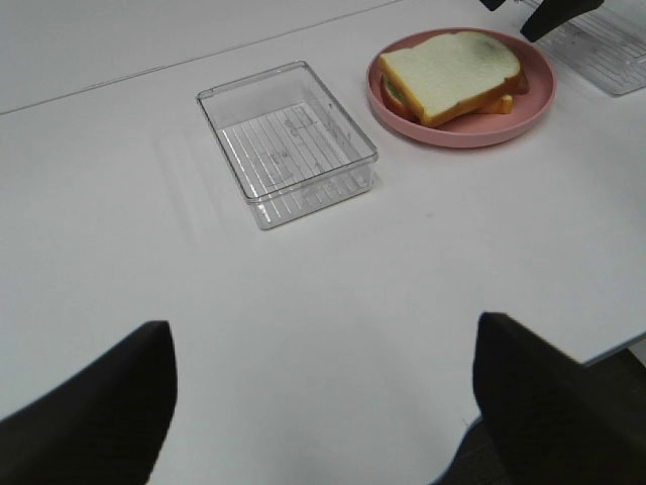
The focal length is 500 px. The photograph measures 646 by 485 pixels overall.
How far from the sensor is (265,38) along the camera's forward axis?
718 millimetres

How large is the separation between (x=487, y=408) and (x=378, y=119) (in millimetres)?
491

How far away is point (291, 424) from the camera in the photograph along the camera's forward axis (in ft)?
1.163

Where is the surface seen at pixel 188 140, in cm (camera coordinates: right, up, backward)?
(-15.4, 9.2, -57.8)

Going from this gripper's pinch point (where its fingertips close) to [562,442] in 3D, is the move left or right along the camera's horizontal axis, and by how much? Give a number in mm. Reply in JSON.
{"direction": "right", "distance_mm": 40}

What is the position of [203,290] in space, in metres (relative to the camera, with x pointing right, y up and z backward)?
(-0.103, -0.061, -0.438)

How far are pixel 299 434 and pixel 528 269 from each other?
9.17 inches

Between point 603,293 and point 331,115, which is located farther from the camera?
point 331,115

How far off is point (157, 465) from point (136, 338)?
0.288 metres

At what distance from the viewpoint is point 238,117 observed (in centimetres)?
58.9

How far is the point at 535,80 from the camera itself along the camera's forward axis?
574mm

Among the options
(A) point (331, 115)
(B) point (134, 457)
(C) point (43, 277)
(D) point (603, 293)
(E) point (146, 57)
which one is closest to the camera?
(B) point (134, 457)

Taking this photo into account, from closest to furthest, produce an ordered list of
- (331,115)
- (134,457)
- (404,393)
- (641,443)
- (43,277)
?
(641,443)
(134,457)
(404,393)
(43,277)
(331,115)

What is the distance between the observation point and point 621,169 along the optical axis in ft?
1.631

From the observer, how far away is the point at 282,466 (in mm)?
337

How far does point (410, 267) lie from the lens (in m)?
0.437

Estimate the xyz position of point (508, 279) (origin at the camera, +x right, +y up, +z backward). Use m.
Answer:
(0.157, -0.050, -0.421)

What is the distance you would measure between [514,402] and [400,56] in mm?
523

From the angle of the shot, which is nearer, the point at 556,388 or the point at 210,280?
the point at 556,388

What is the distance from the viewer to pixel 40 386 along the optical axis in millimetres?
389

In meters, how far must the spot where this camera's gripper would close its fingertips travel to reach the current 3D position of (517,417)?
0.045

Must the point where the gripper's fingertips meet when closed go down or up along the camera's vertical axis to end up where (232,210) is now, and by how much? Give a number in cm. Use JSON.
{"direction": "up", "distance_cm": 4.2}

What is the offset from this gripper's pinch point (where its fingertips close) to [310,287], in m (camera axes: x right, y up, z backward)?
(-0.009, -0.026, -0.310)

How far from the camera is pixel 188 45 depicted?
28.37 inches

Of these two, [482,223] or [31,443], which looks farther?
[482,223]

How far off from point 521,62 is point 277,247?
376 mm

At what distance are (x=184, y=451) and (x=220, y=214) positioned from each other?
0.222 metres
